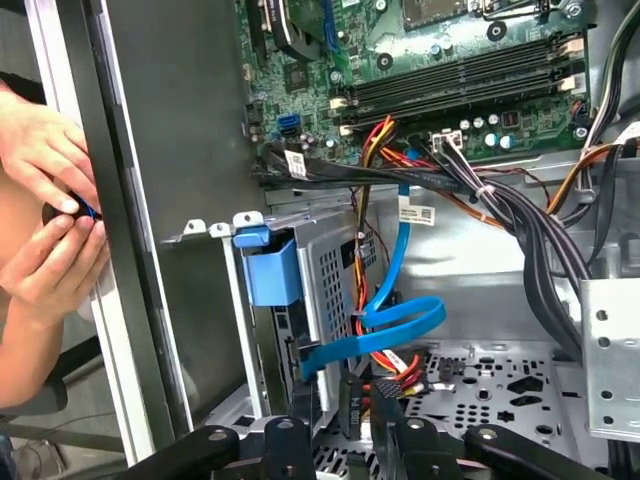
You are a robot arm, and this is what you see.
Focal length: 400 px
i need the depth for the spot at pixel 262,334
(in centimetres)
21.0 centimeters
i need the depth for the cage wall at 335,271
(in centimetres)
23.5 centimeters
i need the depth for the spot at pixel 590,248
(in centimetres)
21.2 centimeters
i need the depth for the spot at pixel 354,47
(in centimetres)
29.6 centimeters
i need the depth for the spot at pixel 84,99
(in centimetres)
20.2 centimeters
